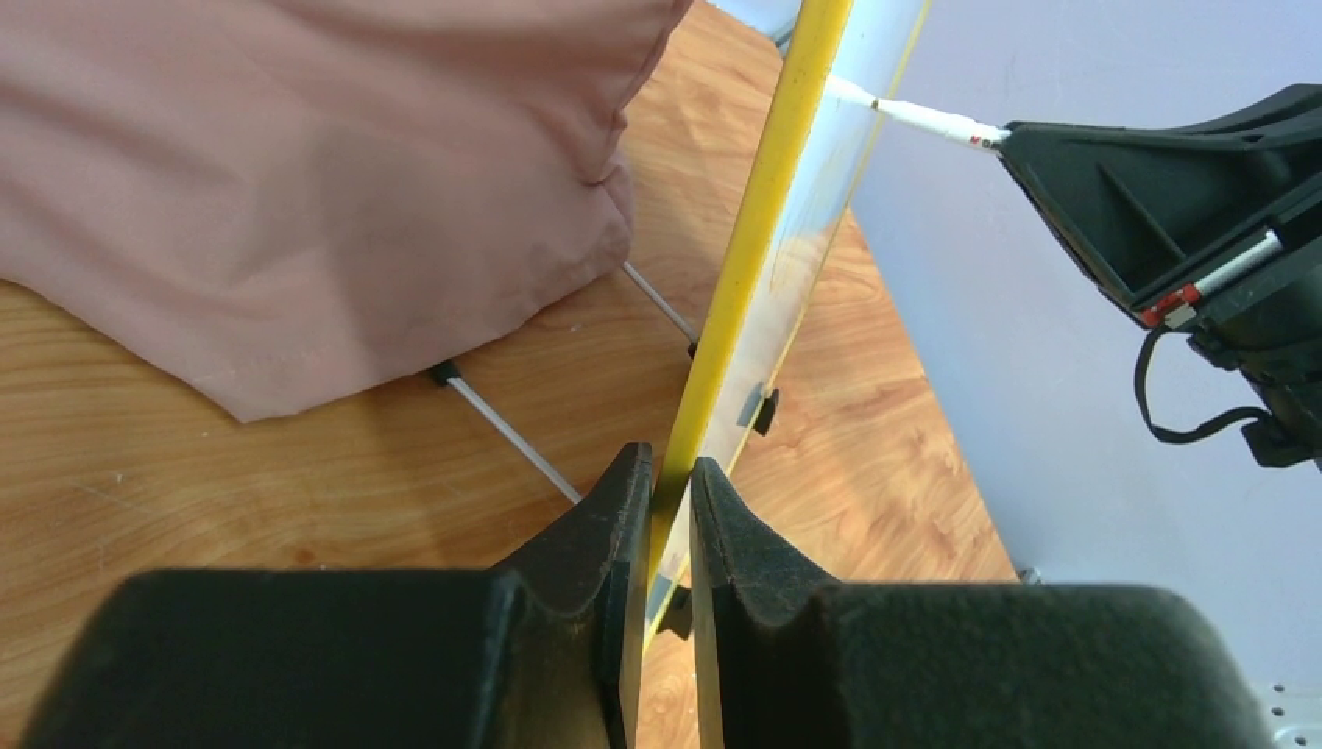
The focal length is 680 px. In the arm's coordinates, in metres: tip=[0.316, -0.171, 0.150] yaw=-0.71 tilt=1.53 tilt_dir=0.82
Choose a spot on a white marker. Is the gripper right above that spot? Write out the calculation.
White marker: pixel (956, 128)
Going straight down, the gripper lands at: (386, 605)
Gap right in the image ≈ 0.090 m
Gap up in the image ≈ 0.161 m
Image right, in the arm's axes = (cos(yaw), sin(yaw)) = (cos(-0.71), sin(-0.71)) = (0.758, -0.652)
Image up, in the arm's axes = (-sin(yaw), cos(yaw)) = (0.652, 0.758)
Move = gap right × image right + gap up × image up = 0.090 × (0.758, -0.652) + 0.161 × (0.652, 0.758) = (0.173, 0.063) m
Goal = tip + move = (0.316, -0.171) + (0.173, 0.063) = (0.489, -0.108) m
Distance to move = √(0.173² + 0.063²) = 0.184 m
Lined up (within 0.02 m)? 0.184 ≥ 0.02, so no
